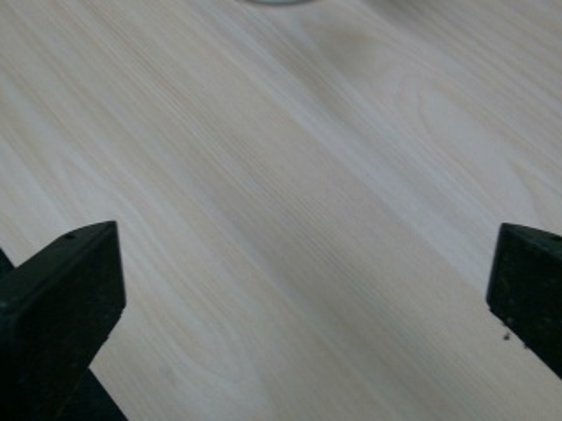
Q: Depth estimate for the point at (x=230, y=227), please. Answer in millimeters. Roughly is fine. Answer in JSON.
A: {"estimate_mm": 225}
Q: The point at (x=385, y=49) and the point at (x=322, y=400): distance? Answer in millimeters. Roughly is fine. Answer in JSON.
A: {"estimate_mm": 213}
Q: Please report the distance between the lens and the point at (x=350, y=271). Answer in millimeters. Roughly is fine. Answer in JSON.
A: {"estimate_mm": 216}
Q: Could you estimate how far the point at (x=373, y=167) is from the camera? Answer in millimeters. Roughly is fine. Answer in JSON.
A: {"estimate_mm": 228}
Q: Range to the point at (x=367, y=118)? Answer in millimeters. Roughly is fine. Answer in JSON.
A: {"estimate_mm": 235}
Q: Of the point at (x=385, y=49) and the point at (x=322, y=400), which has the smaller depth? Answer in JSON.
A: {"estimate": "point at (x=322, y=400)"}
